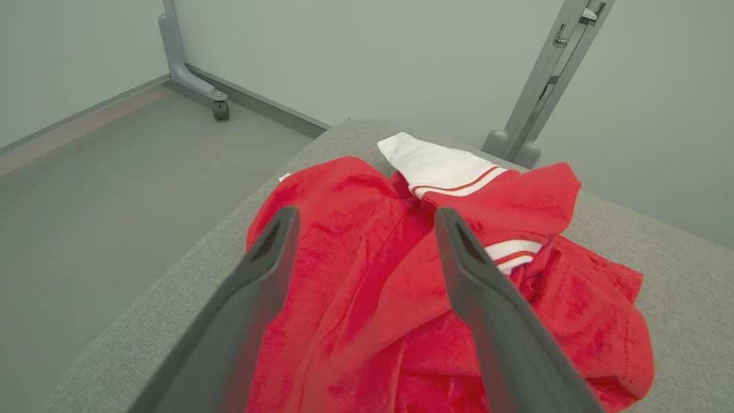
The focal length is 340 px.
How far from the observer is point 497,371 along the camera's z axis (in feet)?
0.22

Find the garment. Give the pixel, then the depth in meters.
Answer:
(397, 321), 0.154 meters

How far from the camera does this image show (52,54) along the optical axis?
64.0cm

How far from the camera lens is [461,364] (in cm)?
16.9

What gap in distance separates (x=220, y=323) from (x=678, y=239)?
40.7cm

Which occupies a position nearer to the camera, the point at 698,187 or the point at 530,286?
the point at 530,286

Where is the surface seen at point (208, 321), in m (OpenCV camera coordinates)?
(-0.032, 0.023, 0.067)

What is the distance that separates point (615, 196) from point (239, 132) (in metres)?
0.88

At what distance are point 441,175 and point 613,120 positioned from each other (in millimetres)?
482

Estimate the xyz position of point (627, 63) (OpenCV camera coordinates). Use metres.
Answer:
(0.387, -0.213, 0.501)

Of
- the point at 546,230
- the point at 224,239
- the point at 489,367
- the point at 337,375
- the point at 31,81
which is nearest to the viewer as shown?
the point at 489,367

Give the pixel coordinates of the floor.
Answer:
(48, 203)

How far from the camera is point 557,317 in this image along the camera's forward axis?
0.660ft

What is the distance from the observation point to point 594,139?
1.925ft

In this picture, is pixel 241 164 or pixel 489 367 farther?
pixel 241 164

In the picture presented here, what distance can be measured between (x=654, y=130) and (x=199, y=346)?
27.34 inches

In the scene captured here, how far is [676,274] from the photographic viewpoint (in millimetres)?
282

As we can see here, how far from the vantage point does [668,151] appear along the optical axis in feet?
1.79

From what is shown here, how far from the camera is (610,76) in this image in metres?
0.52
